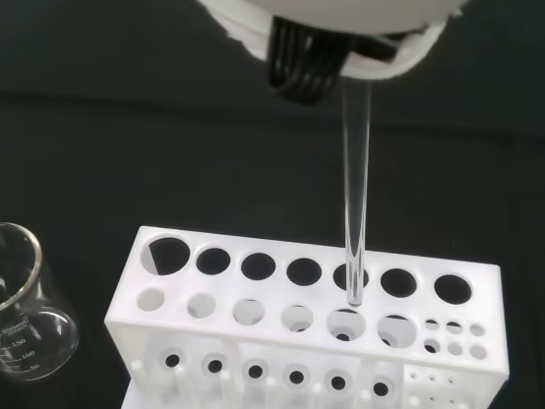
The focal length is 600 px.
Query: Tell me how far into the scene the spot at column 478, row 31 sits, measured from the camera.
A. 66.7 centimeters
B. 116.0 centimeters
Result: A. 66.7 centimeters
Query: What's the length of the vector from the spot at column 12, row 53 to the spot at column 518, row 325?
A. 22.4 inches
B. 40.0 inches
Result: A. 22.4 inches
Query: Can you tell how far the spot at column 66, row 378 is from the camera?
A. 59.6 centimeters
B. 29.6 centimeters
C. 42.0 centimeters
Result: C. 42.0 centimeters
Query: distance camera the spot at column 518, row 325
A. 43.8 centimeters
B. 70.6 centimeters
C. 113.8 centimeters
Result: A. 43.8 centimeters
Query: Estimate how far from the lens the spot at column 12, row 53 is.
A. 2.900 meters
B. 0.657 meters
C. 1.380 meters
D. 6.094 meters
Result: B. 0.657 meters
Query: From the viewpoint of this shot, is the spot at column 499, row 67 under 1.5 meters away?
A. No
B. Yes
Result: B. Yes
